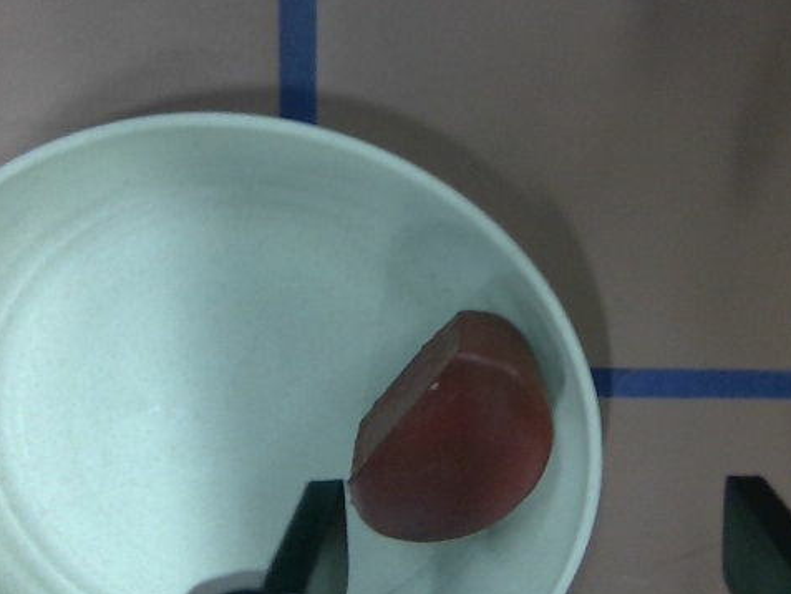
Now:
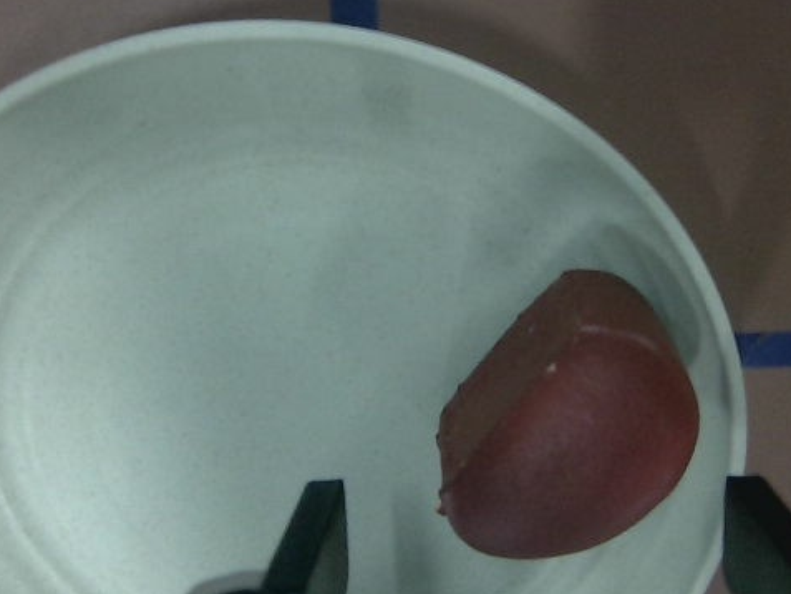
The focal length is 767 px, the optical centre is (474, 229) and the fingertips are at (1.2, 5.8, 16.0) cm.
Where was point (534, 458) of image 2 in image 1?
[421, 459]
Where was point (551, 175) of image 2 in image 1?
[447, 234]
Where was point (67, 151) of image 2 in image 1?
[66, 201]
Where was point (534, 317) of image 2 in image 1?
[431, 347]
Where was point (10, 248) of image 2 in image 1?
[16, 274]
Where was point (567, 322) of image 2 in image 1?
[450, 351]
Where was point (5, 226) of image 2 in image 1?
[13, 256]
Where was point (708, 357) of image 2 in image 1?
[570, 385]
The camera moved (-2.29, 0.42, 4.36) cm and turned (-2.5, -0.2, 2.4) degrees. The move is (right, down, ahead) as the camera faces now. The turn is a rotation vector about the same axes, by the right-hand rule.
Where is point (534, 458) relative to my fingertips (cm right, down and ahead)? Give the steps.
Match in image 1: (421, 459)
Lens distortion: small
Corrected for the turn = (421, 459) rotated by (2.5, 0.2, -2.4) degrees = (433, 425)
Parallax in x = 433 - 534 = -101 px
Pixels from centre = 433 - 474 = -41 px
Depth = (focal length × move right - pixels from centre × move ahead) / parallax = (767 × (-2.29) - (-41) × 4.36) / (-101) = (-1756.43 - (-178.76)) / (-101) = -1577.67 / (-101) = 15.6 cm
Right of the camera = (x - centre x) × depth / focal length = (534 - 474) × 15.6 / 767 = 1.2 cm
Down from the camera = (y - centre y) × depth / focal length = (458 - 229) × 15.6 / 767 = 4.7 cm
From the fingertips = (right, down, depth) - fingertips = (1.2, 4.7, 15.6) - (1.2, 5.8, 16.0) = (0.0, -1.1, -0.4) cm
If I closed now, would that point be between the fingertips? maybe
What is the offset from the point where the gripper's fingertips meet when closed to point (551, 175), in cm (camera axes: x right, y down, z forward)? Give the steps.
Match in image 1: (447, 234)
Lens distortion: small
Corrected for the turn = (447, 234) rotated by (2.5, 0.2, -2.4) degrees = (449, 202)
Parallax in x = 449 - 551 = -102 px
Pixels from centre = 449 - 474 = -25 px
Depth = (focal length × move right - pixels from centre × move ahead) / parallax = (767 × (-2.29) - (-25) × 4.36) / (-102) = (-1756.43 - (-109)) / (-102) = -1647.43 / (-102) = 16.2 cm
Right of the camera = (x - centre x) × depth / focal length = (551 - 474) × 16.2 / 767 = 1.6 cm
Down from the camera = (y - centre y) × depth / focal length = (175 - 229) × 16.2 / 767 = -1.1 cm
From the fingertips = (right, down, depth) - fingertips = (1.6, -1.1, 16.2) - (1.2, 5.8, 16.0) = (0.4, -6.9, 0.2) cm
If I closed now, would that point be between the fingertips? no
